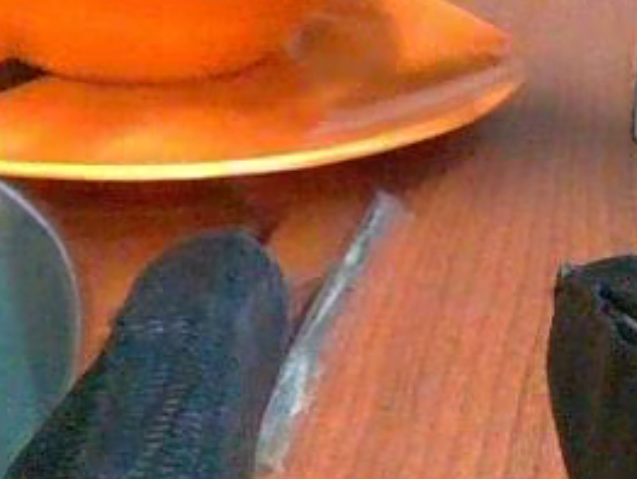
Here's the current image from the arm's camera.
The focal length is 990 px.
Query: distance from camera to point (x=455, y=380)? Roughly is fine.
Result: 19cm
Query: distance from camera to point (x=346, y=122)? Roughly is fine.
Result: 25cm
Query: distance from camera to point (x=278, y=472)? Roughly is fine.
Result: 17cm
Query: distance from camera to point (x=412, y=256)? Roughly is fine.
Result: 23cm
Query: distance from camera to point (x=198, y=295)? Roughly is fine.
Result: 8cm
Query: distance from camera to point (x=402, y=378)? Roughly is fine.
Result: 19cm
